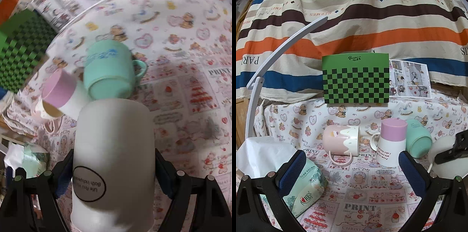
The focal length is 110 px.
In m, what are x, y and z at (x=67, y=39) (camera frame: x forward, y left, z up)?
(0.156, 0.085, 0.136)

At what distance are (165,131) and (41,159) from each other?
29.7 cm

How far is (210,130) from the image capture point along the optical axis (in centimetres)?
11.6

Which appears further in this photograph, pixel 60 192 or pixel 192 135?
pixel 192 135

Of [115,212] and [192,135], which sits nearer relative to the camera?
[115,212]

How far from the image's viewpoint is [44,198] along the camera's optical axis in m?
0.04

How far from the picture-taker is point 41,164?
237 millimetres

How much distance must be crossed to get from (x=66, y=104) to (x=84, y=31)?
0.422 ft

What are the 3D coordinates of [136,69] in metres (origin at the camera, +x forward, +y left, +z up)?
(0.217, -0.042, 0.094)

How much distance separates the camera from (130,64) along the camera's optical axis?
17.1 centimetres

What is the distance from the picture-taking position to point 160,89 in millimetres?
179

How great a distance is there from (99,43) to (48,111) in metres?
0.19

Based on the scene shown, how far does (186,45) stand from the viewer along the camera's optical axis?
16.6 cm

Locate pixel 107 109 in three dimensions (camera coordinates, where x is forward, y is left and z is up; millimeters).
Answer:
(92, 7, 5)

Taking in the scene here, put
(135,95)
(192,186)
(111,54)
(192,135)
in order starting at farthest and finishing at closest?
(135,95), (111,54), (192,135), (192,186)

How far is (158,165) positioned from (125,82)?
0.12 metres

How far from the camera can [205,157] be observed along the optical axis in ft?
0.35

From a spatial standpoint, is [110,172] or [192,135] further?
[192,135]

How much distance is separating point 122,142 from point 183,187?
5.6cm

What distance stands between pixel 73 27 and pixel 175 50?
0.651ft

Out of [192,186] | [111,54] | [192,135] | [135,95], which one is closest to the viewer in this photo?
[192,186]

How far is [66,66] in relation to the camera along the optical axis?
21.5 centimetres

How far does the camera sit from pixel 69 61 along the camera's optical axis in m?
0.20
